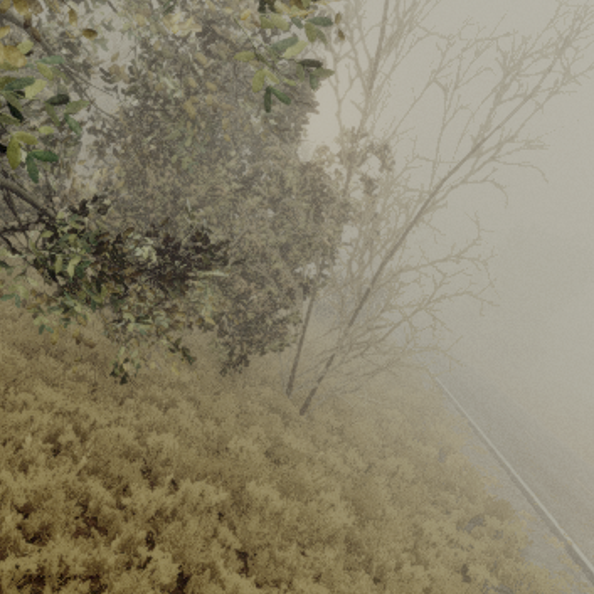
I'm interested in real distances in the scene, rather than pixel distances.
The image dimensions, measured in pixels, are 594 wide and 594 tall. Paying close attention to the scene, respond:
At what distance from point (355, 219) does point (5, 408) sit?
776 cm

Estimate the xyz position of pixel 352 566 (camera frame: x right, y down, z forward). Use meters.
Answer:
(0.82, 3.94, 7.35)

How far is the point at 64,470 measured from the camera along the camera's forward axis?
5570 millimetres

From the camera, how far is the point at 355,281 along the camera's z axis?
38.6 feet

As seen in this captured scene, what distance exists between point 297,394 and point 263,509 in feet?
18.0

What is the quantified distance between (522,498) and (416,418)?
3.63 metres

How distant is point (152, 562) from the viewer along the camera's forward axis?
16.6 feet

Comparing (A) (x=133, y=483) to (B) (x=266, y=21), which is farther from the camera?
(A) (x=133, y=483)

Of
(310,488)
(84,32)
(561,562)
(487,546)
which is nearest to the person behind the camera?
(84,32)

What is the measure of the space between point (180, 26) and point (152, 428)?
6.16 m

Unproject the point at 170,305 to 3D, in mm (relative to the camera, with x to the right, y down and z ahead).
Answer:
(-1939, 172, 8233)

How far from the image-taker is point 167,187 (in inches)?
420

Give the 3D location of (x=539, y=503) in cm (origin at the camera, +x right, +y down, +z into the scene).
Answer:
(659, 568, 1423)

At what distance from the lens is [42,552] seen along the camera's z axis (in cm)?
462

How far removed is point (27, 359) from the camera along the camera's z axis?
8.69 metres

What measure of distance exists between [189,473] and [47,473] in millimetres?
2250

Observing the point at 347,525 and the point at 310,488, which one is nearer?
the point at 347,525

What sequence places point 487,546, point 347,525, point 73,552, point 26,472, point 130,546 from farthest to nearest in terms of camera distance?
point 487,546
point 347,525
point 26,472
point 130,546
point 73,552

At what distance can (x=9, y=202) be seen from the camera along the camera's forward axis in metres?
7.22

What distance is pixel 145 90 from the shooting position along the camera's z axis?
8.10 metres

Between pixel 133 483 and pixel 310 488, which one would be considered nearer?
pixel 133 483
